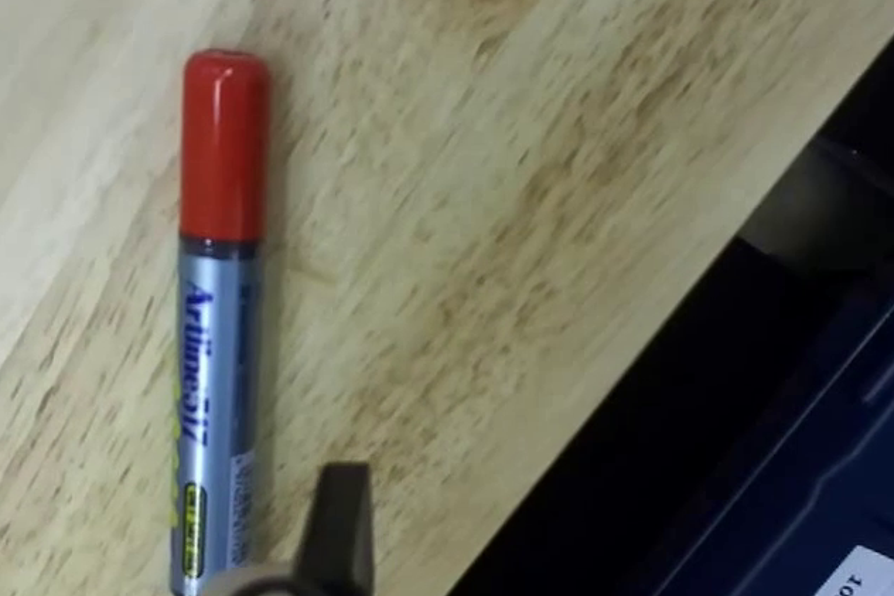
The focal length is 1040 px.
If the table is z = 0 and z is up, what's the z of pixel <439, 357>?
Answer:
0.000 meters
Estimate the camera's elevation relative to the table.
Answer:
0.228 meters
